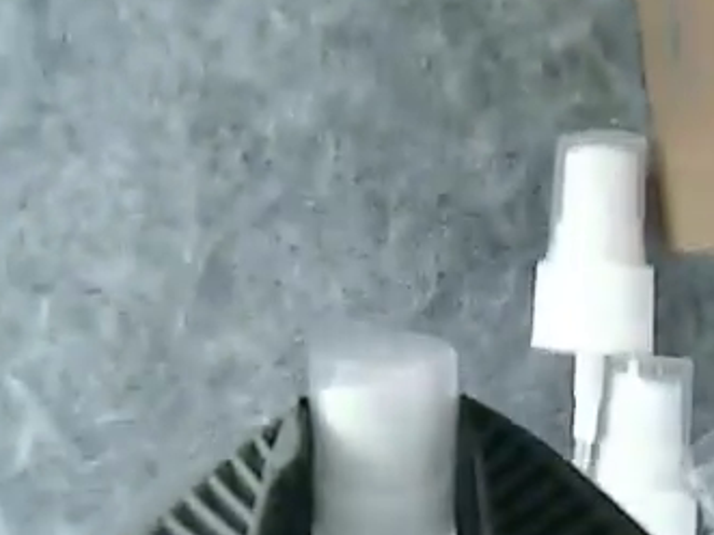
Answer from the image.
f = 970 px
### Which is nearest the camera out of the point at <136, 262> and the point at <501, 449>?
The point at <501, 449>.

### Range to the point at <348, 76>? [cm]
About 19.5 centimeters.

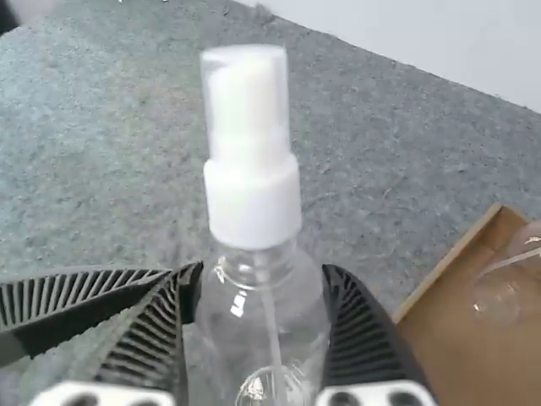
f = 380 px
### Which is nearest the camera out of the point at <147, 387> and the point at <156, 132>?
The point at <147, 387>.

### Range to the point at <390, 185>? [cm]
About 35.4 centimeters.

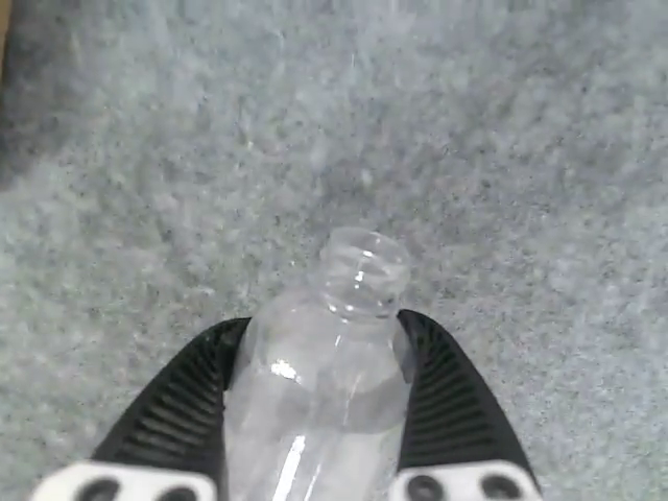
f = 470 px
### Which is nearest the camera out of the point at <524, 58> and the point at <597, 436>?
The point at <524, 58>.

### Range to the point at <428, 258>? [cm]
About 16.3 centimeters.

